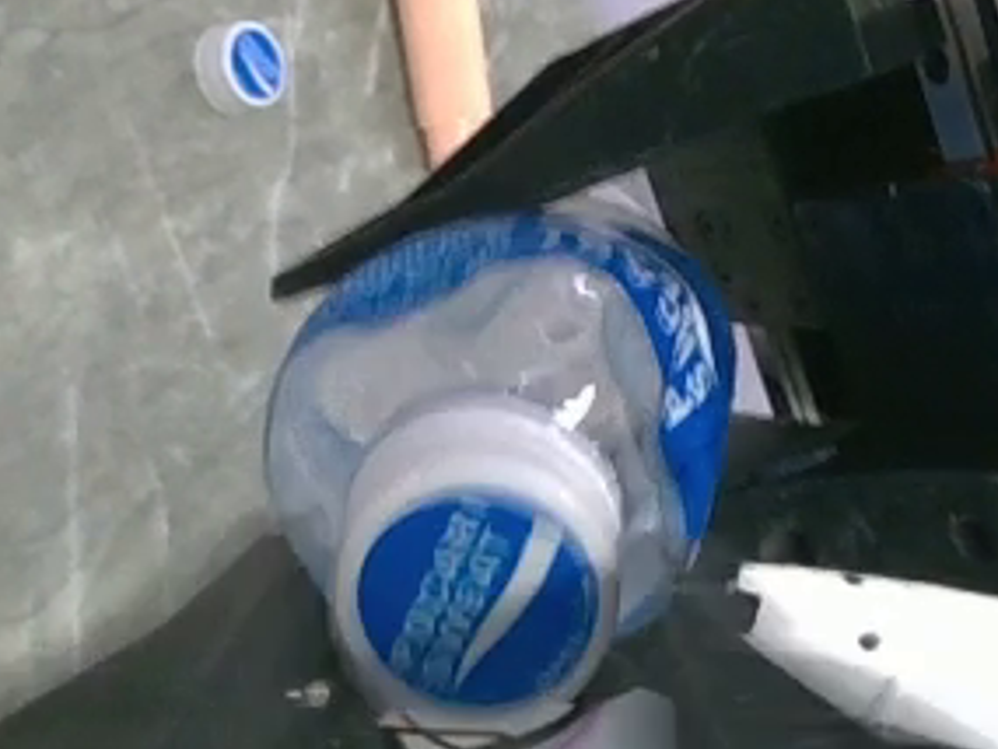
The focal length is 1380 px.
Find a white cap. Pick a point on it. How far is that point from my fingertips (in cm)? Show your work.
Where the fingertips would meet: at (473, 543), depth: about 14.9 cm
White cap: at (239, 57), depth: about 46.8 cm
Ahead = object depth - fingertip depth = 46.8 - 14.9 = 31.9 cm
Right of the fingertips: about -9.2 cm
Down from the fingertips: about -12.8 cm
Total distance = sqrt(ahead^2 + right^2 + down^2) = sqrt(31.9^2 + (-9.2)^2 + (-12.8)^2) = 35.6 cm
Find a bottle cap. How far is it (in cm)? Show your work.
Position in the image: (474, 600)
Edges: (461, 719), (497, 395)
Size in pixels = sqrt((497 - 461)^2 + (719 - 395)^2) = 326 px
True size: about 3.3 cm
Distance = focal length * true size / size in pixels = 1380 * 3.3 / 326 = 14.0 cm
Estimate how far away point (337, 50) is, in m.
0.531
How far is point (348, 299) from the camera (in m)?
0.188
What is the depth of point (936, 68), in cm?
19.5
